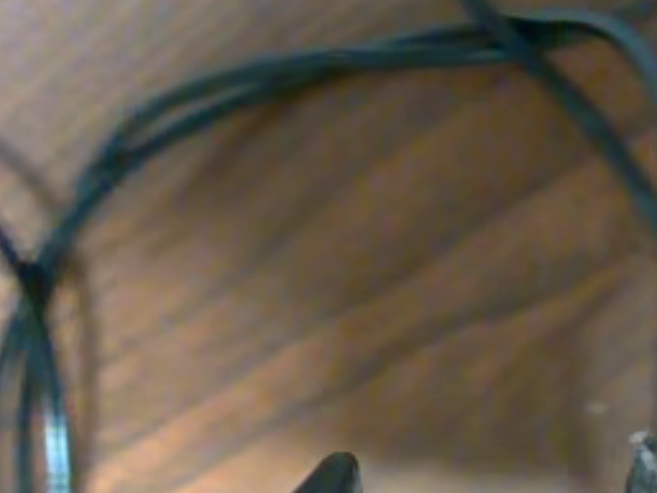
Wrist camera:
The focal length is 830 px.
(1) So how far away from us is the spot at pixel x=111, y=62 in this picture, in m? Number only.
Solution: 0.22
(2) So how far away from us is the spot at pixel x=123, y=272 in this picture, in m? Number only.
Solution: 0.20
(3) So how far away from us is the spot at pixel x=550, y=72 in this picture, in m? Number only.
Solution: 0.17
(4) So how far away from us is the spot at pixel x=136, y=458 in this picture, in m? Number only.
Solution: 0.19
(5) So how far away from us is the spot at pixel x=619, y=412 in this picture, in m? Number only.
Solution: 0.16
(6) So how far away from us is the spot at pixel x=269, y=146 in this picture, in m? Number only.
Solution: 0.20
